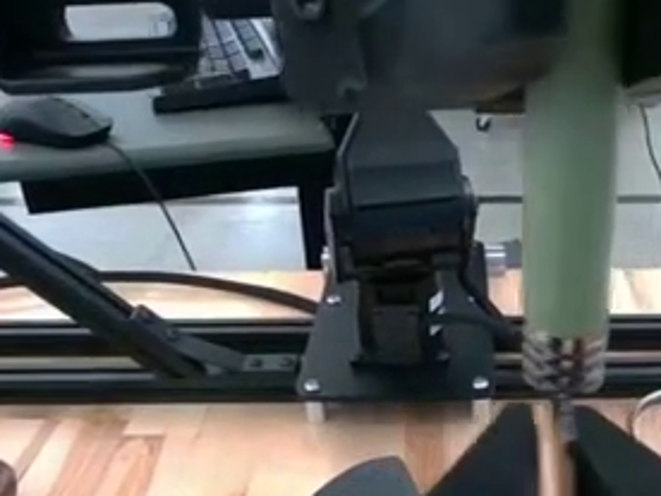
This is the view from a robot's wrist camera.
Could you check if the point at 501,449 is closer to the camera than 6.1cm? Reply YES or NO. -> NO
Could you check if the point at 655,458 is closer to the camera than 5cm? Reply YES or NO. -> NO
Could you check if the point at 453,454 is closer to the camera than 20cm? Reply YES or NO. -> NO
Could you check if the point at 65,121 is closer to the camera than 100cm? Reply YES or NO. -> YES
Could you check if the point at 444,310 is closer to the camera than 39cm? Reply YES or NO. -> NO
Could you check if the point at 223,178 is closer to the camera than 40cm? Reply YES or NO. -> NO
